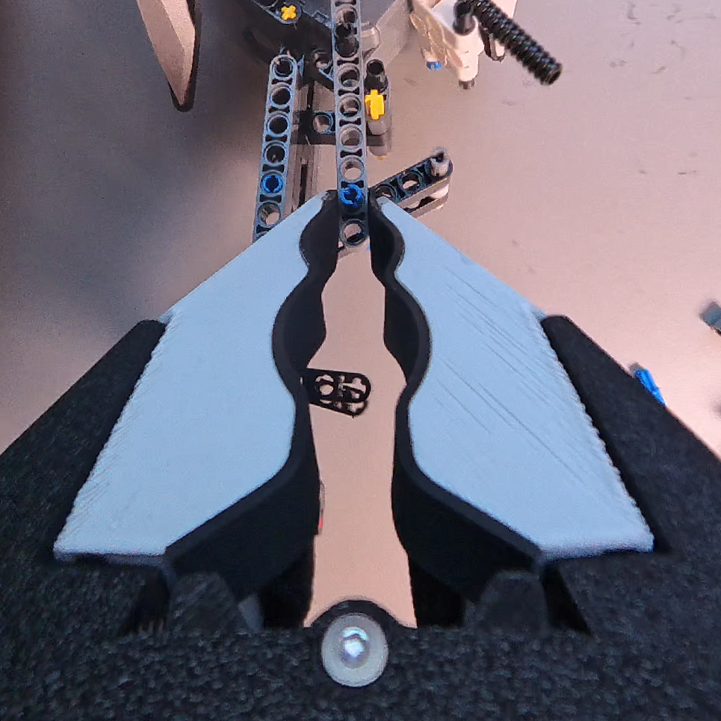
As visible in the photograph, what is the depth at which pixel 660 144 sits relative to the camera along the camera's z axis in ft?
0.669

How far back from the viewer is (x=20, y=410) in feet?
0.753

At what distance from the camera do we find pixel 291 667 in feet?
0.183

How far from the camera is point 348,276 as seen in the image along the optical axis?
0.217 metres

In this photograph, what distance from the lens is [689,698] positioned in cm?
5.4

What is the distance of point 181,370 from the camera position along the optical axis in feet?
0.287

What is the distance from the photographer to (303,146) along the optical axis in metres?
0.160

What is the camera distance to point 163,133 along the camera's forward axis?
206 millimetres

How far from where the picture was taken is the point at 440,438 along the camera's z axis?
79mm
